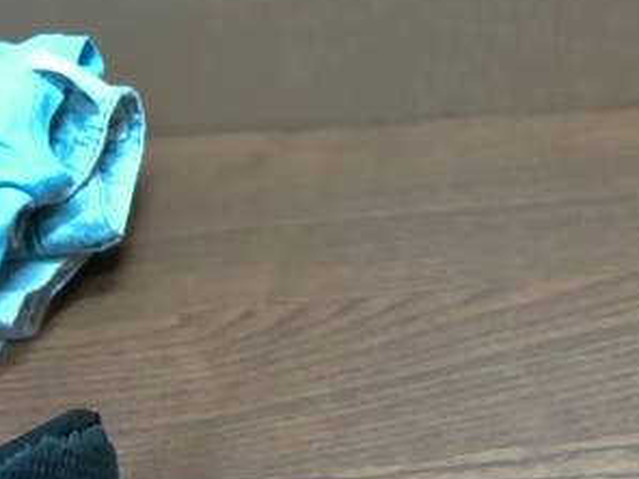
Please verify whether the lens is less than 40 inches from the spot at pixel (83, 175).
yes

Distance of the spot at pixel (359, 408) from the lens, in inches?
~13.2 inches

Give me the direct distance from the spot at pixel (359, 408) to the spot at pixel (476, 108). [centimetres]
~36.0 centimetres

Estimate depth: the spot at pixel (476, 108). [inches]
~24.1 inches

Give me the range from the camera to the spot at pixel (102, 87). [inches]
~19.0 inches

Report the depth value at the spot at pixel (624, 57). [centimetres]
~58.3 centimetres

